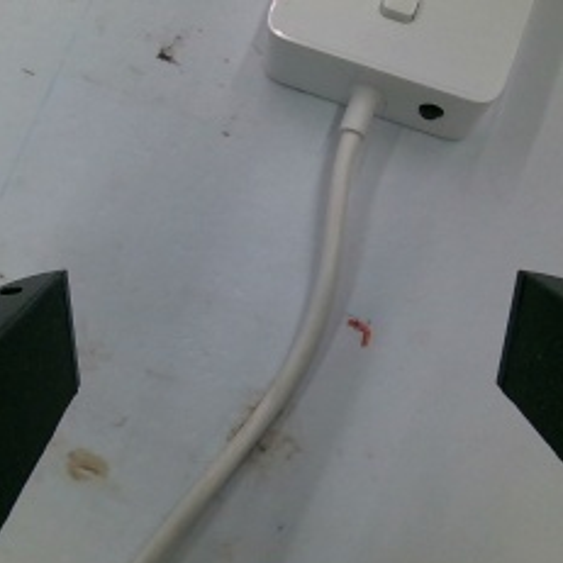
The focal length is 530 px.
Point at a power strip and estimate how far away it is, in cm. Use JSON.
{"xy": [430, 49], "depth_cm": 18.0}
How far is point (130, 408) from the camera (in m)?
0.196
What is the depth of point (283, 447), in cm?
19.1
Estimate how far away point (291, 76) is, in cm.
20.3
